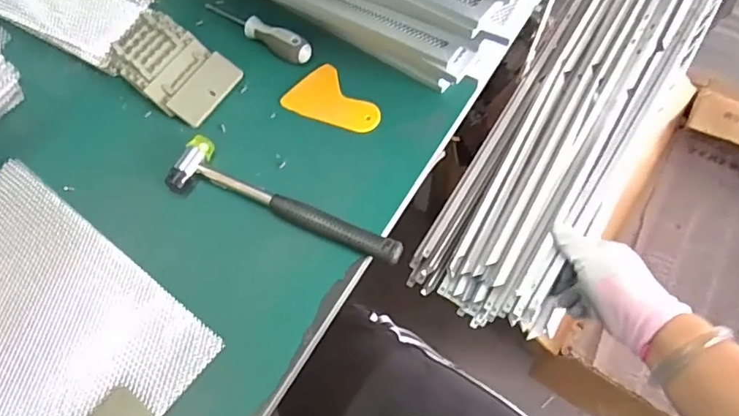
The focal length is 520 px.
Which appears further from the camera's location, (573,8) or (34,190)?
(573,8)

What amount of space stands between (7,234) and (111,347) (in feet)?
0.584

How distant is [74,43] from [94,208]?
20.1 cm

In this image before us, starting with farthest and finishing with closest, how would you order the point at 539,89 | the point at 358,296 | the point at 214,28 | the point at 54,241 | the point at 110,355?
the point at 358,296 → the point at 539,89 → the point at 214,28 → the point at 54,241 → the point at 110,355

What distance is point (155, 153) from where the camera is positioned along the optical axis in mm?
544

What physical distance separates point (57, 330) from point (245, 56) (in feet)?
1.148

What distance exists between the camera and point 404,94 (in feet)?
1.870

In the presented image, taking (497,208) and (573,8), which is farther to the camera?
(573,8)

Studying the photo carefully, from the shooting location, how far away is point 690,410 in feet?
1.432

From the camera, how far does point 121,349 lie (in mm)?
446

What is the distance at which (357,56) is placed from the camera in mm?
596

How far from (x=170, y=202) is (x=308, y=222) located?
0.149 m

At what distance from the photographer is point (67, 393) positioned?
429 mm

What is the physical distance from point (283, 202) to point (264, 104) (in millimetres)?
131

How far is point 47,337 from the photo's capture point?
1.479ft

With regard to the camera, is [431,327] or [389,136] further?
[431,327]

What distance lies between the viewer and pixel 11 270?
1.577 ft

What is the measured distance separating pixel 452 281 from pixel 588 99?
315mm

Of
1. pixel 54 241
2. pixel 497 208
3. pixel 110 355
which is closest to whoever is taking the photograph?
pixel 110 355

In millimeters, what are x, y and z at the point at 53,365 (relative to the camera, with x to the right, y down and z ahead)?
(-288, 143, 439)

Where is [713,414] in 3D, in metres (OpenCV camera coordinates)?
(0.268, 0.163, 0.422)

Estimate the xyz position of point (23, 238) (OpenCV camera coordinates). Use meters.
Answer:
(-0.353, 0.031, 0.500)

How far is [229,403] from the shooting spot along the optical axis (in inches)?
16.85
